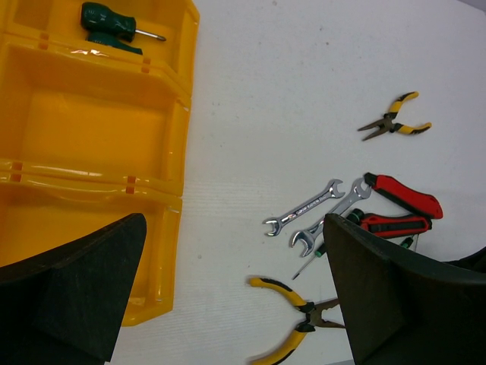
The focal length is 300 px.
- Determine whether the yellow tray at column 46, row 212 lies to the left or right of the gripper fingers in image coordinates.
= left
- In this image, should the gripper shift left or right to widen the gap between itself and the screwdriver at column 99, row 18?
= right
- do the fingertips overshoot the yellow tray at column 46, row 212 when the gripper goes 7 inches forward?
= Yes
